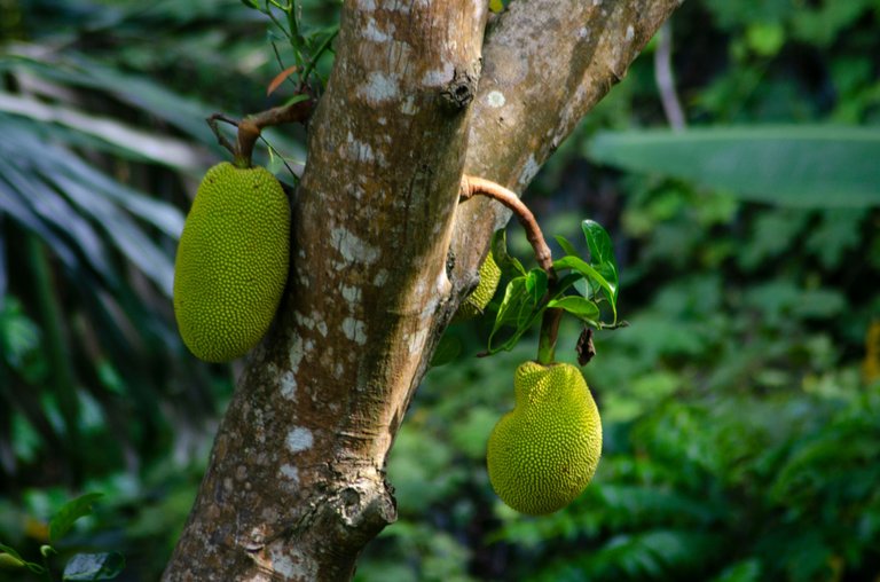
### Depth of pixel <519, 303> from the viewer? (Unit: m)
In camera coordinates, pixel <519, 303> has a depth of 2.436 m.

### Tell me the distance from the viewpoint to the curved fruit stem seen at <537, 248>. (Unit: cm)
The curved fruit stem seen at <537, 248> appears at a camera distance of 238.8 cm.

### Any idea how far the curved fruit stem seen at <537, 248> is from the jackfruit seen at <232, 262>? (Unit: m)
The curved fruit stem seen at <537, 248> and the jackfruit seen at <232, 262> are 0.521 m apart.

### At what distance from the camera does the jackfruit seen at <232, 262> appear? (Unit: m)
The jackfruit seen at <232, 262> sits 2.193 m from the camera.

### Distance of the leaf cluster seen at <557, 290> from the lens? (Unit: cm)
The leaf cluster seen at <557, 290> sits 241.9 cm from the camera.

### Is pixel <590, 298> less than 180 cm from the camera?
no

